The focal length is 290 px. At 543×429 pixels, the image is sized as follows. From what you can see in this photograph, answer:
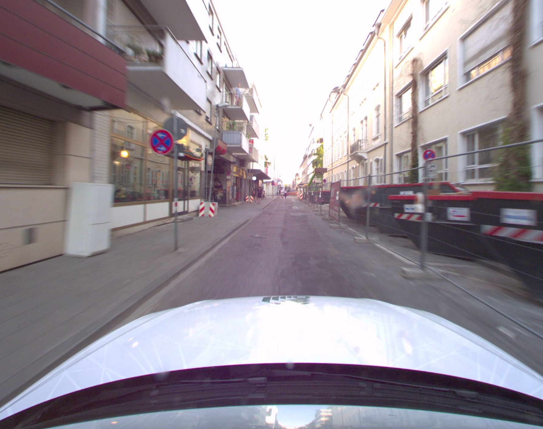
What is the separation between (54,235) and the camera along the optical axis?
603 cm

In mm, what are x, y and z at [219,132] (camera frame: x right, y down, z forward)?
(-3463, -5498, 19390)

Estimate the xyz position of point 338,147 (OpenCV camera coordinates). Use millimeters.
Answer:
(9161, -8968, 38681)

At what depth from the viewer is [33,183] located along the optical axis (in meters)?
5.75

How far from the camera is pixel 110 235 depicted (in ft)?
22.0

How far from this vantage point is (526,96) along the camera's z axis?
318 inches

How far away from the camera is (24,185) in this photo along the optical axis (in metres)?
5.59

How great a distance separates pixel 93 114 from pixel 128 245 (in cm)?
319

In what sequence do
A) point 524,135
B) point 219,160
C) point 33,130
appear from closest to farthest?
point 33,130
point 524,135
point 219,160

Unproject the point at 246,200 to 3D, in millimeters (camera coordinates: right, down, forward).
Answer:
(-2749, -1696, 33287)

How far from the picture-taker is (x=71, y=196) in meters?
6.32

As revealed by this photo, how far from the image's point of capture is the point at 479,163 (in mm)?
10810

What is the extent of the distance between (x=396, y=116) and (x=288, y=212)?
31.9ft

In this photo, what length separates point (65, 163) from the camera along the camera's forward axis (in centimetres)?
621

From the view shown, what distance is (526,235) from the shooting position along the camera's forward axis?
3.98m

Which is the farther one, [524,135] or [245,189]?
[245,189]

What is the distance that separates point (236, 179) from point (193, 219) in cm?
1477

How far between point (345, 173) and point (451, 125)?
2296 cm

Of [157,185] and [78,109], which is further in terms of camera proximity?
[157,185]

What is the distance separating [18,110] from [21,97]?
0.36 meters

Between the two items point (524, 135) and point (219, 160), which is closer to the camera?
point (524, 135)

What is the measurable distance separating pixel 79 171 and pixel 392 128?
718 inches

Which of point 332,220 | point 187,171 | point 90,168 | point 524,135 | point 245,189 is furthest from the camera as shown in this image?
point 245,189
